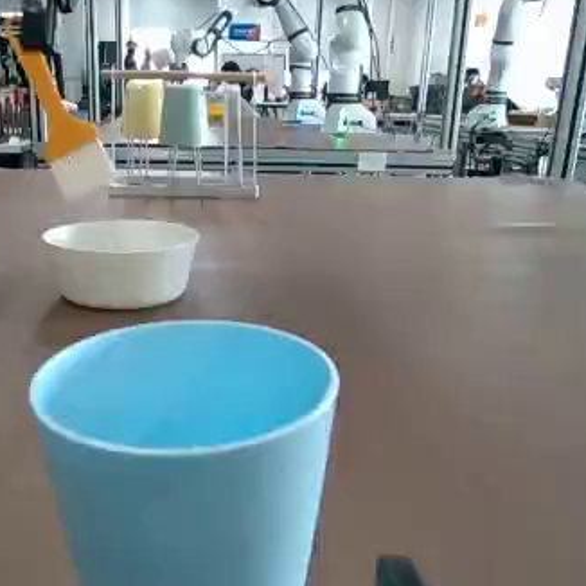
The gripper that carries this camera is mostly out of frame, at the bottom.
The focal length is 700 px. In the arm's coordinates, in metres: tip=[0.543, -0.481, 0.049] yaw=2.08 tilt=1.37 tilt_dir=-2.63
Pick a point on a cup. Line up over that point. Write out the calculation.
Cup: at (184, 500)
Spot straight below the gripper: (176, 564)
Gap right in the picture ≈ 0.001 m
Gap up in the picture ≈ 0.004 m
Picture right, in the arm's axes = (cos(yaw), sin(yaw)) = (cos(2.08), sin(2.08)) = (-0.487, 0.873)
Picture up, in the arm's axes = (-sin(yaw), cos(yaw)) = (-0.873, -0.487)
Move = gap right · picture right + gap up · picture up = 0.001 · (-0.487, 0.873) + 0.004 · (-0.873, -0.487) = (-0.004, -0.001) m
New position = tip + move = (0.543, -0.481) + (-0.004, -0.001) = (0.539, -0.482) m
Length of the move = √((-0.004)² + (-0.001)²) = 0.004 m
Lined up already (within 0.02 m)? 0.004 < 0.02, so yes
